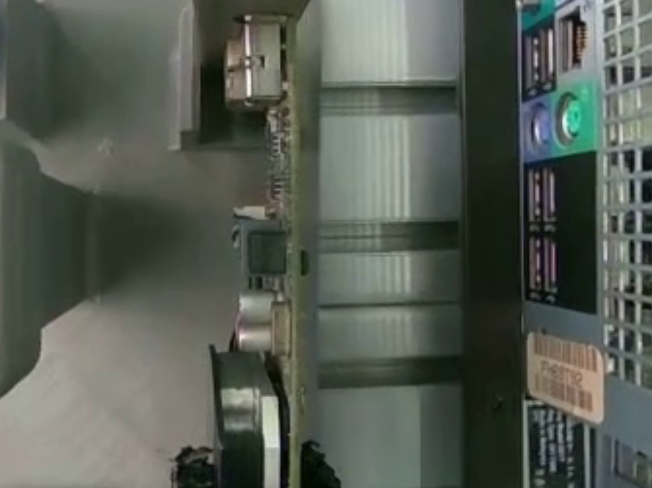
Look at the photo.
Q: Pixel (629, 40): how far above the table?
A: It's 6.7 cm up.
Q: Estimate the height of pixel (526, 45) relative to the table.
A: Its height is 2.4 cm.
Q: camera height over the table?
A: It's 21.8 cm up.
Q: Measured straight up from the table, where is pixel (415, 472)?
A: Its height is 0.0 cm.
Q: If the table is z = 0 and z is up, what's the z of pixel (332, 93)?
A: Its height is 0.0 cm.
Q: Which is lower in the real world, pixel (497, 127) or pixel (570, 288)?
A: It's pixel (497, 127).
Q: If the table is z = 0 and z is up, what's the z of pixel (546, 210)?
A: It's 3.2 cm up.
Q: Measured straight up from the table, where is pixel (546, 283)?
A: Its height is 3.1 cm.
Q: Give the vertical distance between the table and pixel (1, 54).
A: Its height is 3.9 cm.
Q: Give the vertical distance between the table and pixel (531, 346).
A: It's 2.4 cm up.
